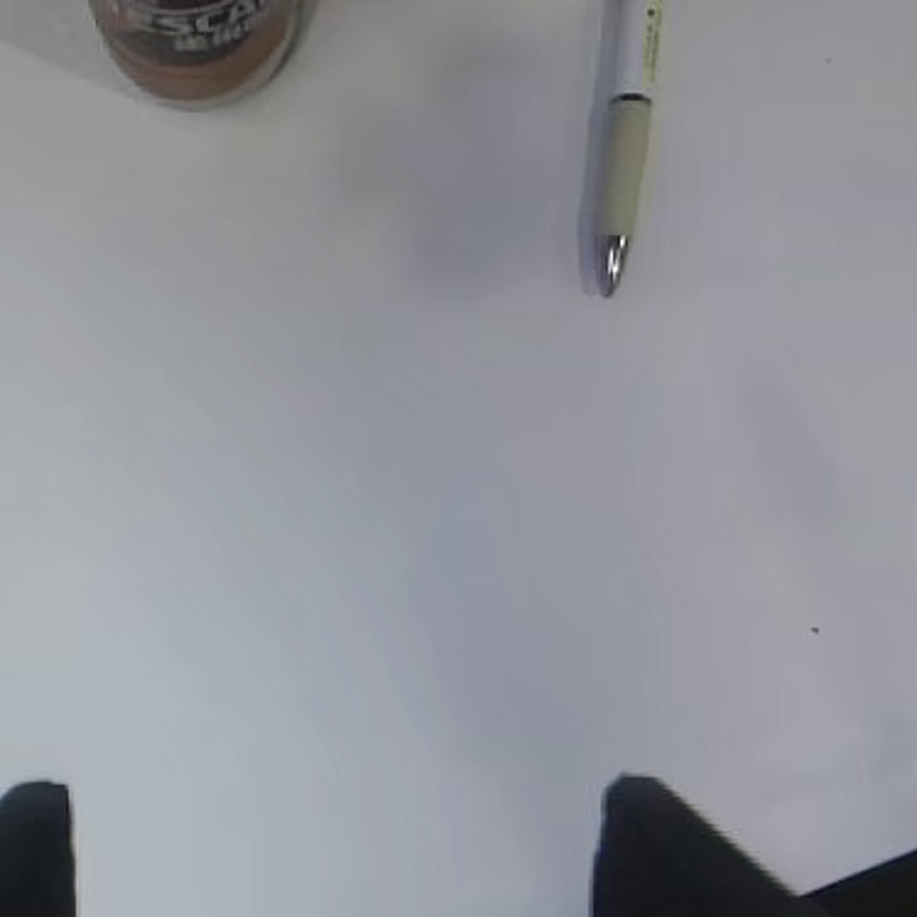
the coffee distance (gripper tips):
24.1 cm
